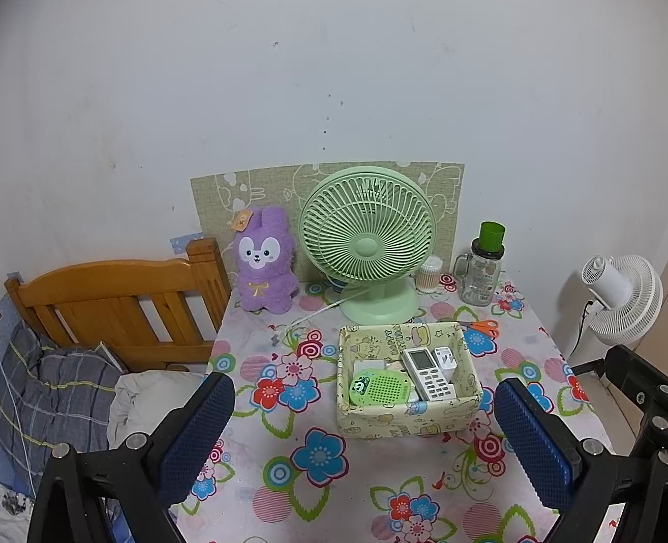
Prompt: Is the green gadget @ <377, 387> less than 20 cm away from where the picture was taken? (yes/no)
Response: No

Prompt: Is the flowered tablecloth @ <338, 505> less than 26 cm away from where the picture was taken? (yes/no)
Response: No

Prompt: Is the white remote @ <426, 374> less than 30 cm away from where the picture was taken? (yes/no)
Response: No

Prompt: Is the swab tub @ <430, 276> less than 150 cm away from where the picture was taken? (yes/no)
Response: Yes

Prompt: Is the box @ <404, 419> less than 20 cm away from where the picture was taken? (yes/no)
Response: No

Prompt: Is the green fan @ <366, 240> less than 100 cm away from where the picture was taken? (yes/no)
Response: Yes

